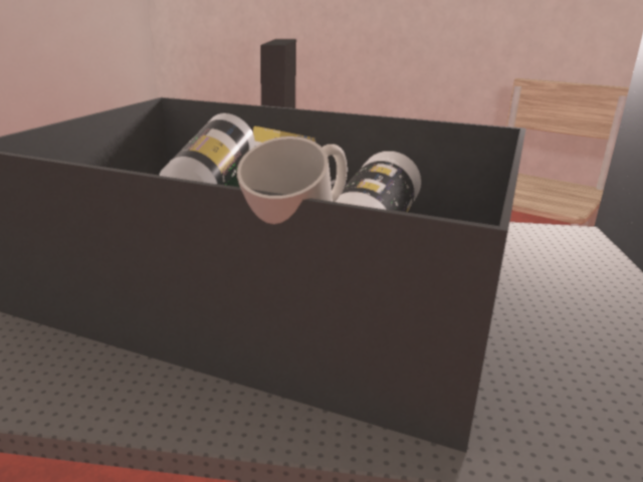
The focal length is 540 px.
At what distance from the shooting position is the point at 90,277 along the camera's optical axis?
601 mm

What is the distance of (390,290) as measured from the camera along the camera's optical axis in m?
0.47

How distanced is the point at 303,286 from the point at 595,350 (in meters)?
0.39

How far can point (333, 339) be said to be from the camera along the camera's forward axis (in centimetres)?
51.4

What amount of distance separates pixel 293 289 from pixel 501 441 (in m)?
0.24

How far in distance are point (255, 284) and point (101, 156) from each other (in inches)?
17.46

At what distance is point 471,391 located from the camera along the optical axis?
1.580ft

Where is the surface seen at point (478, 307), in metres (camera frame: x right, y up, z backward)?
(0.126, -0.054, -0.450)

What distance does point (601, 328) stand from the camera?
715 millimetres

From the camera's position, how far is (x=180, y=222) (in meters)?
0.53

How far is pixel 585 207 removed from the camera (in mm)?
2034

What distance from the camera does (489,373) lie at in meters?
0.62

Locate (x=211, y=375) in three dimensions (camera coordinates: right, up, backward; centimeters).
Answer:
(-12.1, -14.7, -58.9)

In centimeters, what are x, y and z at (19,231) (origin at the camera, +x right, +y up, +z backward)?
(-35.5, 1.1, -61.6)

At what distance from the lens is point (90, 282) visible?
0.60 metres
